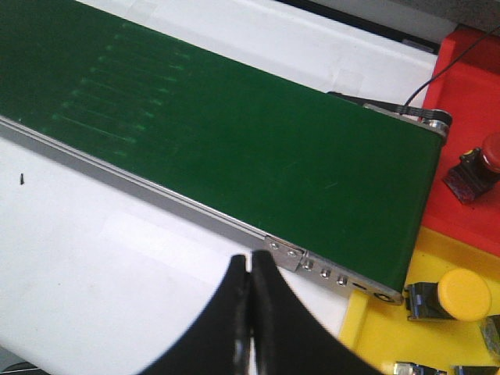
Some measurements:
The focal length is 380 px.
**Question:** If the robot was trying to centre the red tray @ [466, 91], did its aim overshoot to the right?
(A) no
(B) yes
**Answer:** A

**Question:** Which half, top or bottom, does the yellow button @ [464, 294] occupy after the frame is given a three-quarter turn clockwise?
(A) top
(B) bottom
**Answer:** A

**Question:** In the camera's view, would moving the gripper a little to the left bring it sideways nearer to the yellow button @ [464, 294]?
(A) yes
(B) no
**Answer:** B

